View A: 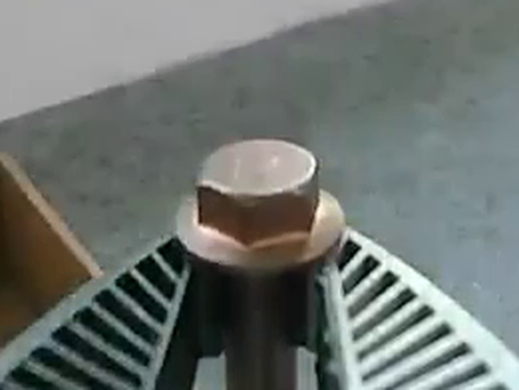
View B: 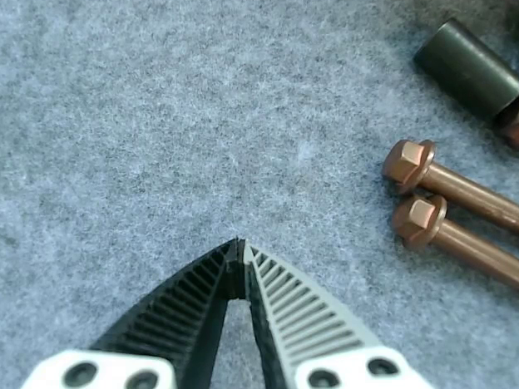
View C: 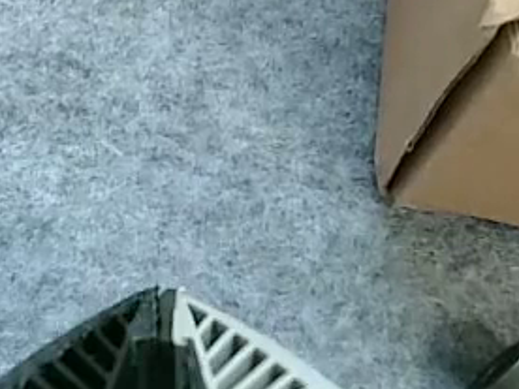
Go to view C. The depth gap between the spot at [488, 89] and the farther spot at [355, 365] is 0.035 m.
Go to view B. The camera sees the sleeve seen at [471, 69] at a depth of 0.124 m.
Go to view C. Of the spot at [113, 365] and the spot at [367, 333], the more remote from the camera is the spot at [367, 333].
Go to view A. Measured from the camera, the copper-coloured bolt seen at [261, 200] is 0.109 m away.
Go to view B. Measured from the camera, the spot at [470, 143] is 0.136 m away.
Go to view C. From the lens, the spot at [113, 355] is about 0.115 m away.
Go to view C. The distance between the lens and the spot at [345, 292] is 0.172 m.
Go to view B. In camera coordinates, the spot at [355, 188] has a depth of 0.136 m.
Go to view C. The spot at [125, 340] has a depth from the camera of 0.118 m.
